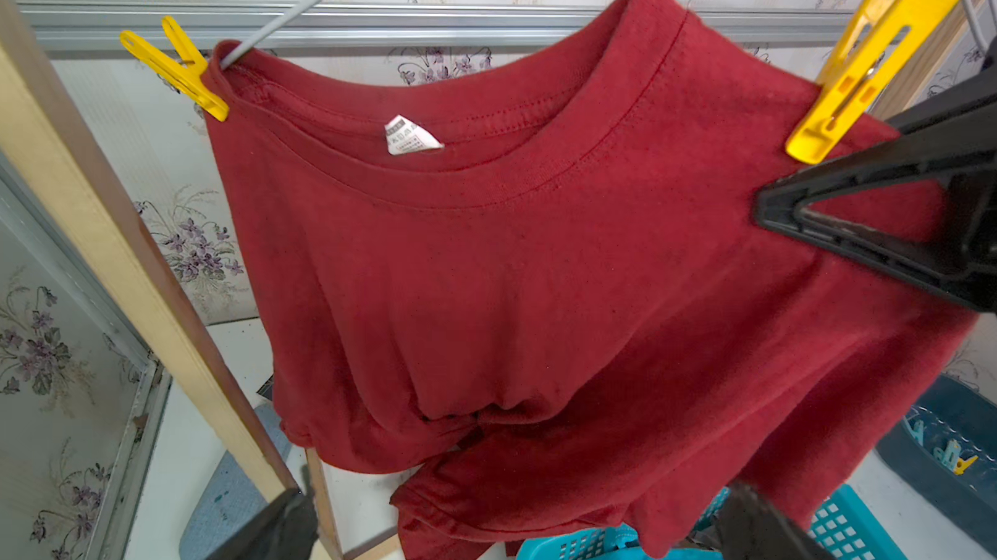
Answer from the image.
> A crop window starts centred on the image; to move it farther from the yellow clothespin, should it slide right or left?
right
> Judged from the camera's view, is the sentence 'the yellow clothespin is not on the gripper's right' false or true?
true
